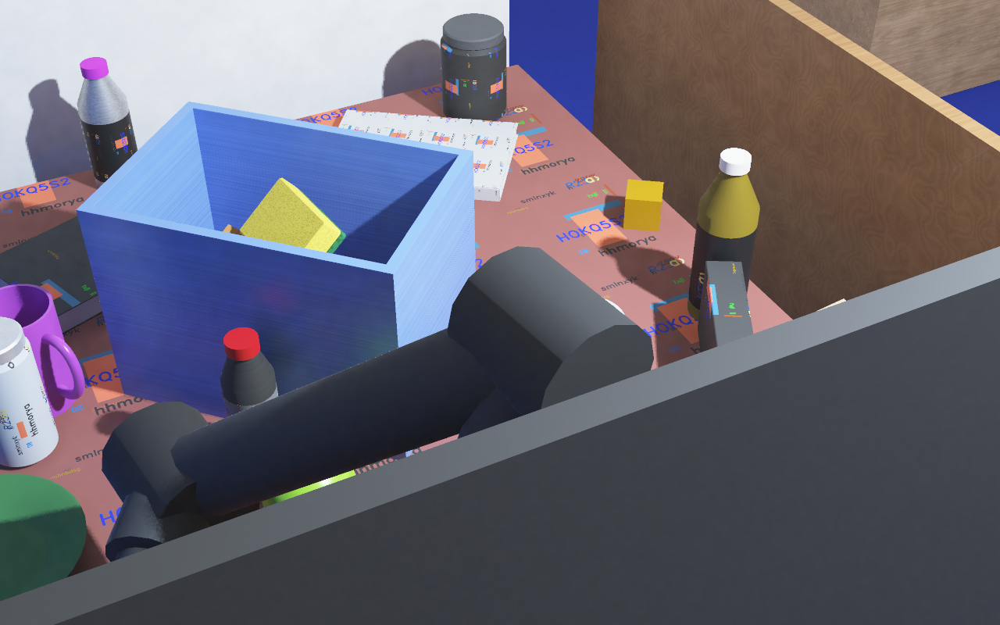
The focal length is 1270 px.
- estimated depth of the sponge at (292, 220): 4 ft.
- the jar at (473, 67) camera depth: 5 ft.
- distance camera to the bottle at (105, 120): 5 ft.
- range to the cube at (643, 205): 5 ft.
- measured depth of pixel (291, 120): 4 ft.
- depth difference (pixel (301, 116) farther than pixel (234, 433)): 3 ft.
